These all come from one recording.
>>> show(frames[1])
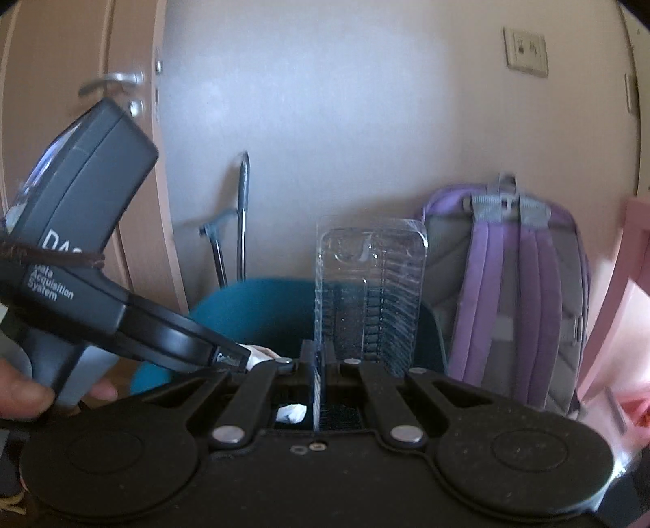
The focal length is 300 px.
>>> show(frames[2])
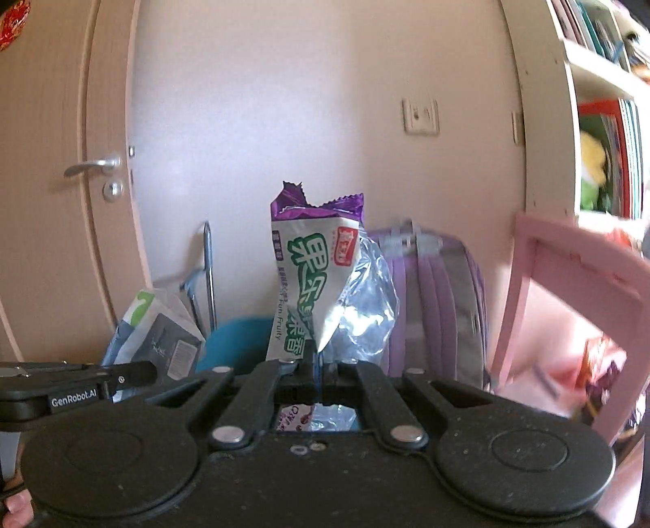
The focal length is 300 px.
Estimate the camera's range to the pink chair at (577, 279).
About 43.7 centimetres from the camera.
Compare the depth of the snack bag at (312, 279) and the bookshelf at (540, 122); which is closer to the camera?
It looks like the snack bag is nearer.
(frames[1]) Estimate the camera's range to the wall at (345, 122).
Roughly 47.7 centimetres.
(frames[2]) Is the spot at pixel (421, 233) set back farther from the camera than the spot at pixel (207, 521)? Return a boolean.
true
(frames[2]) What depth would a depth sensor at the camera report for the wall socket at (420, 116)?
It's about 59.9 centimetres away.
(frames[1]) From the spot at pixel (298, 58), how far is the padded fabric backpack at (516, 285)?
Straight line: 52.6 centimetres.
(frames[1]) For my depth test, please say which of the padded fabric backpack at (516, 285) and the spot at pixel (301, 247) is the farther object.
The spot at pixel (301, 247), I'd say.
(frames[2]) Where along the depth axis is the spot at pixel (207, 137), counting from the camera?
Roughly 64.0 centimetres.
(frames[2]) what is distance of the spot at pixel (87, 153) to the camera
Looks like 52.6 centimetres.
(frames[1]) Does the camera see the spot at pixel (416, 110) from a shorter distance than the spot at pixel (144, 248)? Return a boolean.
true
